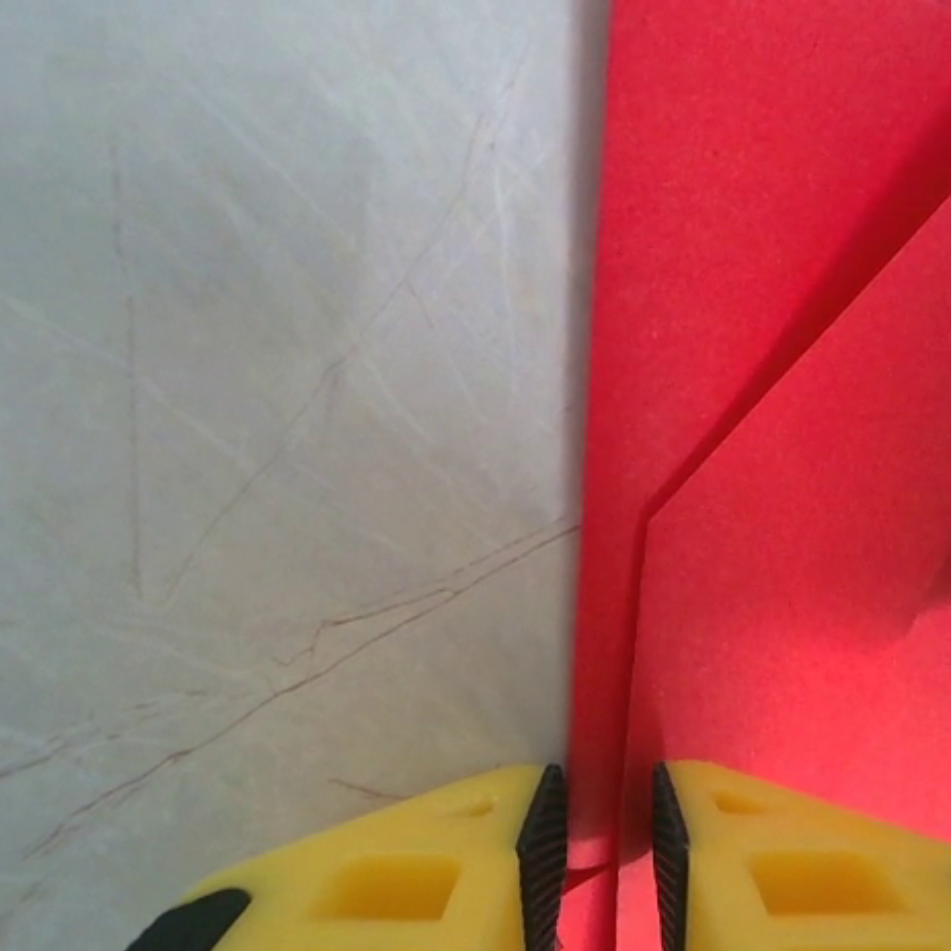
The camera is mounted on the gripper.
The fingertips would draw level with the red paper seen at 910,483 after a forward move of 0.025m.
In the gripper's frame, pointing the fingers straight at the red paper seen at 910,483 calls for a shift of 0.039m to the right and 0.029m up.
